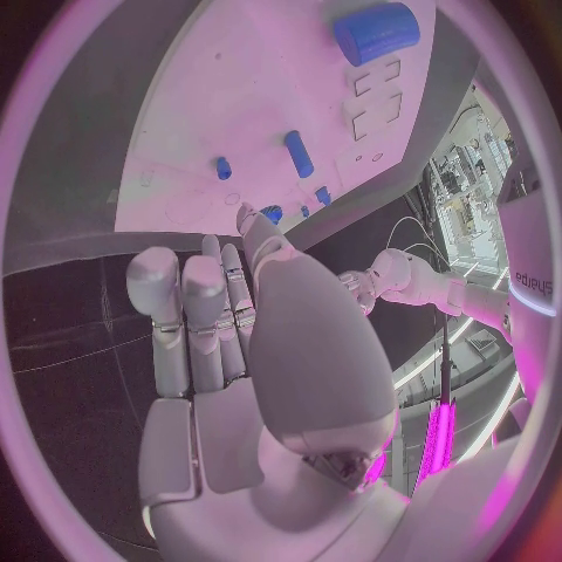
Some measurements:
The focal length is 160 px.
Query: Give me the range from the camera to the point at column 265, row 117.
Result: 11.7 centimetres
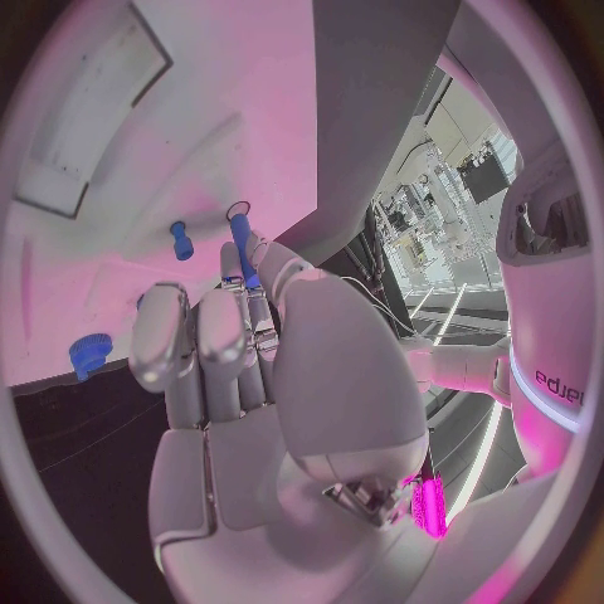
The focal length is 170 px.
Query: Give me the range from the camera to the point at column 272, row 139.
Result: 9.1 centimetres
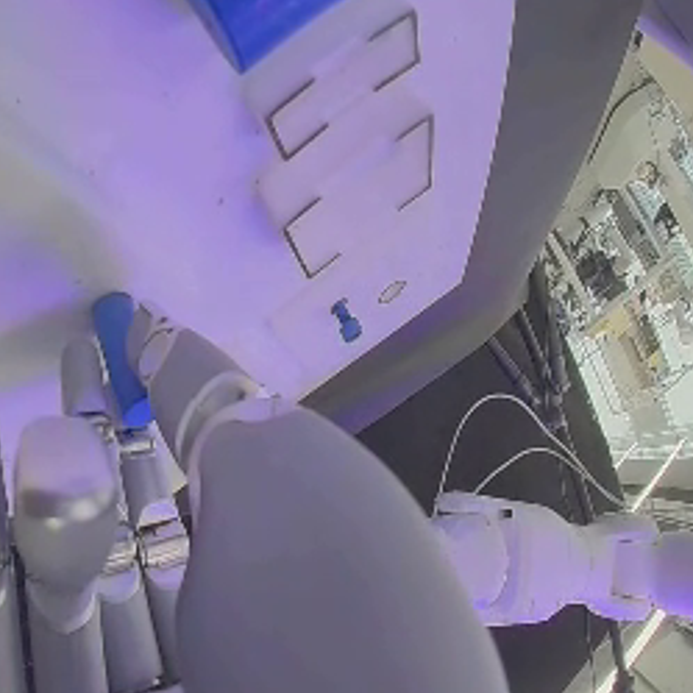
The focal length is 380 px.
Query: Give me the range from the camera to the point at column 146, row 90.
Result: 8.8 centimetres
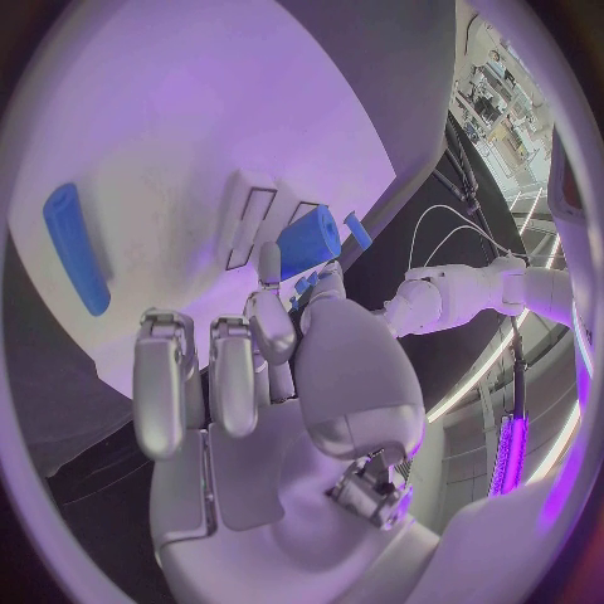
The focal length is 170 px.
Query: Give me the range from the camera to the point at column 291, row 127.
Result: 7.2 centimetres
